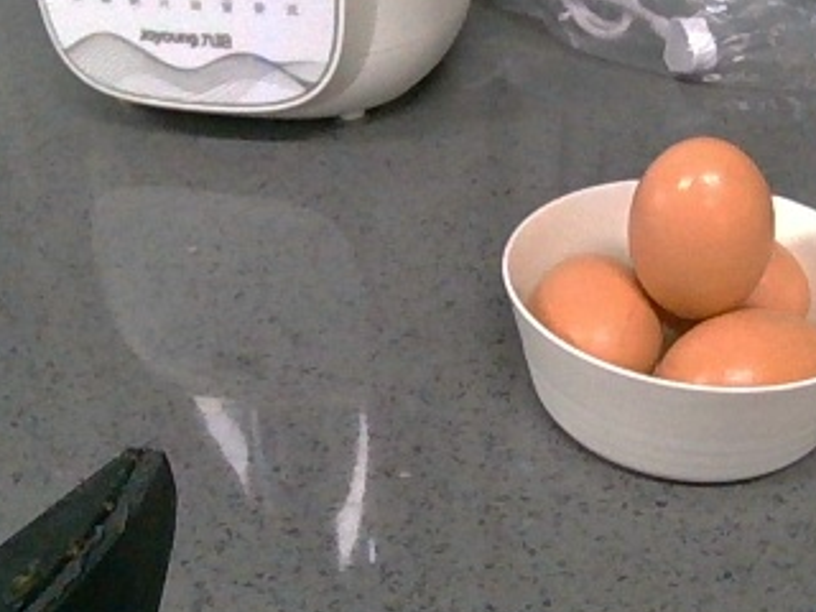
The real-world width of the egg located at x=699, y=210 is close to 42 mm.
The z-distance from the camera to the egg located at x=699, y=210 is 289 mm.
